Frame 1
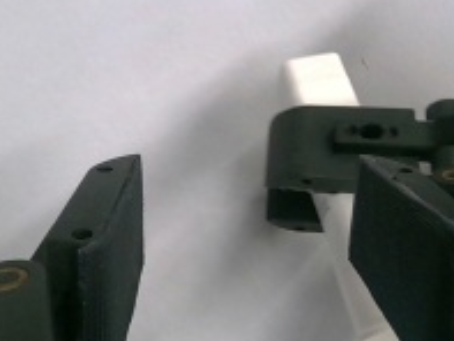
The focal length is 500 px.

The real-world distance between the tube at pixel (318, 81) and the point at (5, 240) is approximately 118 millimetres.
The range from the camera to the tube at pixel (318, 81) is 183 millimetres.
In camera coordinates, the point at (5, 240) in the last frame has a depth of 143 millimetres.
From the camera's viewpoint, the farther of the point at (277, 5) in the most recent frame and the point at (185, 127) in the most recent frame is the point at (277, 5) in the most recent frame.
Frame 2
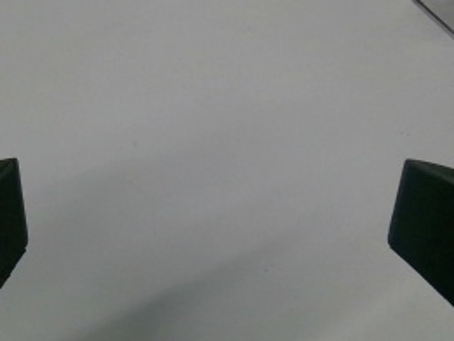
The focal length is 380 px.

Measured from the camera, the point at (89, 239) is 146 millimetres away.
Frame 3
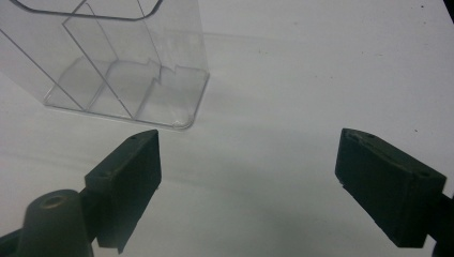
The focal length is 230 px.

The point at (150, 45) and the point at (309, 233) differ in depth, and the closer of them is the point at (150, 45).
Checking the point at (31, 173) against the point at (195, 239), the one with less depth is the point at (195, 239).
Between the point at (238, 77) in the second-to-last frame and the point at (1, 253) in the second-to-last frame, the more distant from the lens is the point at (238, 77) in the second-to-last frame.
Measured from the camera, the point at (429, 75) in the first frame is 273 millimetres away.
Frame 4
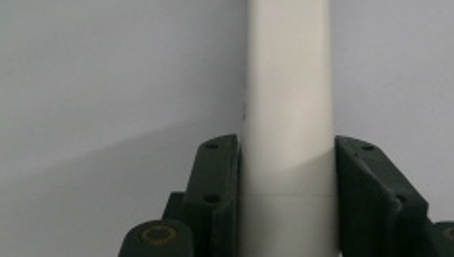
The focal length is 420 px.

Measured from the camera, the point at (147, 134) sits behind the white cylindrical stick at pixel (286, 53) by 24 millimetres.
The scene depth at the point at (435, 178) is 130 millimetres.
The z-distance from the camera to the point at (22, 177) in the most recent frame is 120 millimetres.
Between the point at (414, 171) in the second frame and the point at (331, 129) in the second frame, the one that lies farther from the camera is the point at (331, 129) in the second frame.
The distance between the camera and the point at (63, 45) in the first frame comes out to 170 millimetres.
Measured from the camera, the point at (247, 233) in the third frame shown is 131 millimetres away.
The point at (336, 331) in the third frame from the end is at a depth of 152 millimetres.
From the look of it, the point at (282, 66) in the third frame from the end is 217 millimetres from the camera.
